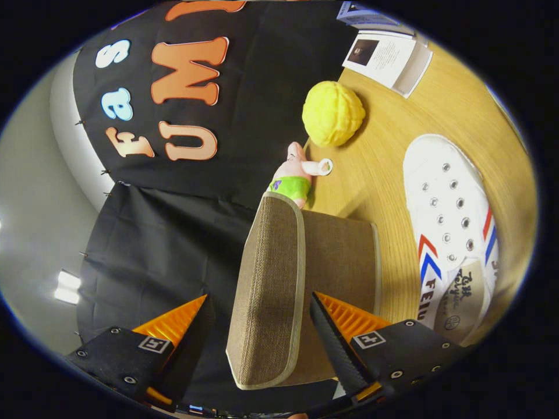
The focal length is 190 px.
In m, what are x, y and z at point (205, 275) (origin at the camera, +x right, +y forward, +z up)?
(-0.391, 0.917, -0.409)

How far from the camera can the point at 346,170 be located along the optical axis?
0.402 m

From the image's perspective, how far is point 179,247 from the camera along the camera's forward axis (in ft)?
3.168

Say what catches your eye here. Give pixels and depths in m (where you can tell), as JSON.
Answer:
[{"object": "table", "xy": [384, 175], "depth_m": 0.269}, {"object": "white shoe", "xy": [450, 227]}]

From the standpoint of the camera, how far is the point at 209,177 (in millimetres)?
1062

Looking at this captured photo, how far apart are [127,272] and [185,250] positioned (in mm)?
414

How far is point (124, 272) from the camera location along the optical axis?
2.552 feet

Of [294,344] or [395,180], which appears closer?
[294,344]

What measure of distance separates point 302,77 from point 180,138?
0.662 metres

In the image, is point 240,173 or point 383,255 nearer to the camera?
point 383,255

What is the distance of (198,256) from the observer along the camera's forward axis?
0.965 meters

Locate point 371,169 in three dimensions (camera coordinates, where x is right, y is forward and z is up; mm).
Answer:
(164, 307, 82)

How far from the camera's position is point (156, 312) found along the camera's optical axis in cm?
71.6

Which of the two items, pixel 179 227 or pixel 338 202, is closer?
pixel 338 202

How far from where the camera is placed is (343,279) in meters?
0.196

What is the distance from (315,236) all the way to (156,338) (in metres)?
0.189

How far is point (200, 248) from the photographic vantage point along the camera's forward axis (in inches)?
39.23

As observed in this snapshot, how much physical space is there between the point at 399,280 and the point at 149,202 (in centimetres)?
135.8
